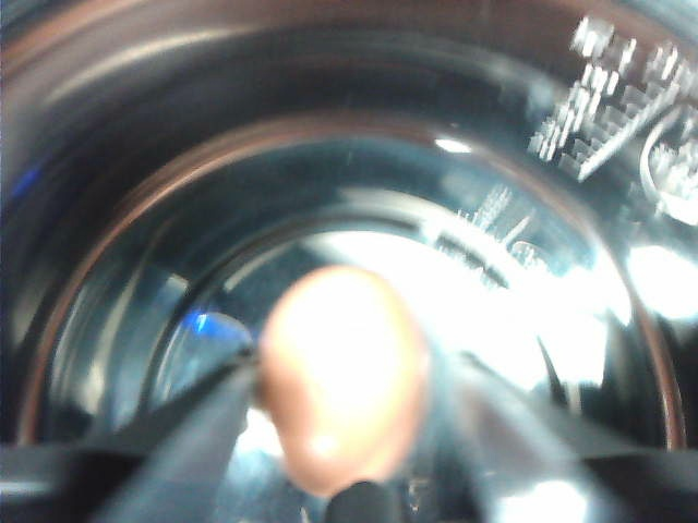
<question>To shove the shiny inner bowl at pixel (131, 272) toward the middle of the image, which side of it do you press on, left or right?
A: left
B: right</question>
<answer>A</answer>
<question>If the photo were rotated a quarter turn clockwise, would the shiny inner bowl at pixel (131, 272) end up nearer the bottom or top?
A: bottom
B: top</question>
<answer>B</answer>
